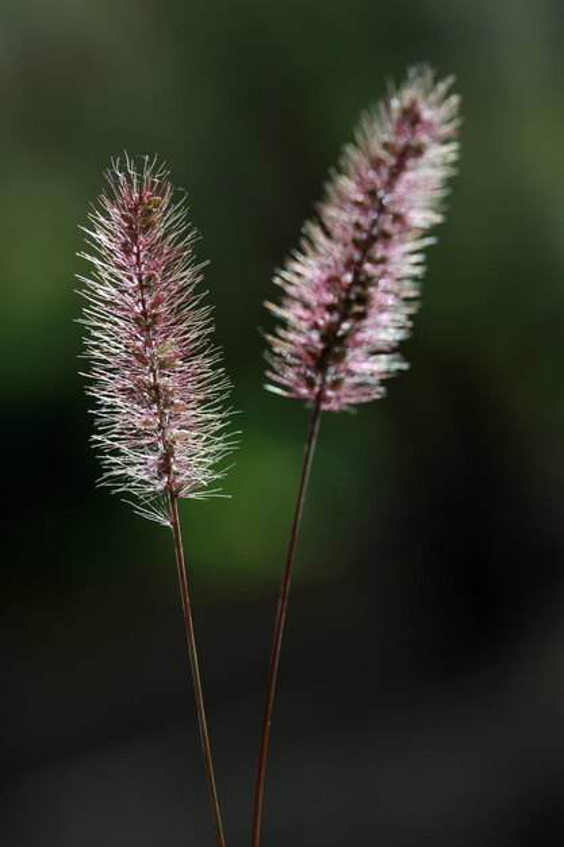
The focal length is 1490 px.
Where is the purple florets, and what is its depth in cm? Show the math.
Pixel: (152, 347)
Edges: (130, 160), (168, 522)
Size in the image = √((168 − 130)² + (522 − 160)²) = 364 px
True size ≈ 5.3 cm
Distance from the camera = focal length × true size / size in the image = 1490 × 5.3 / 364 = 21.7 cm
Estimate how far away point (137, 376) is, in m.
0.212
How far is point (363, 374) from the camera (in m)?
0.217
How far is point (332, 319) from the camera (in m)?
0.206
